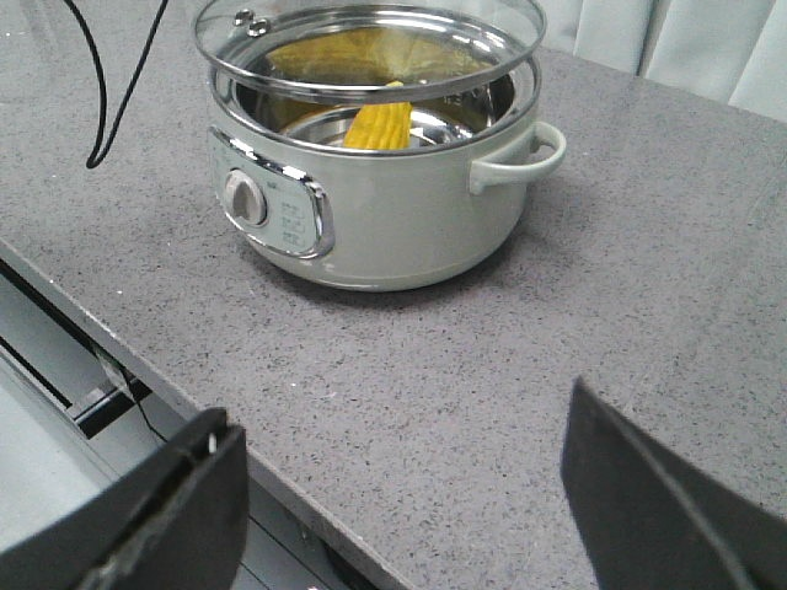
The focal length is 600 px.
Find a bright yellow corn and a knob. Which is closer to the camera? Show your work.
Bright yellow corn: pixel (381, 125), depth ≈ 46.6 cm
Knob: pixel (244, 202), depth ≈ 40.5 cm
Comparison: 40.5 < 46.6
Closer to the camera: knob
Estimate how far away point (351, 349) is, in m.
0.424
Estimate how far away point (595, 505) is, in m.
0.100
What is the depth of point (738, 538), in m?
0.068
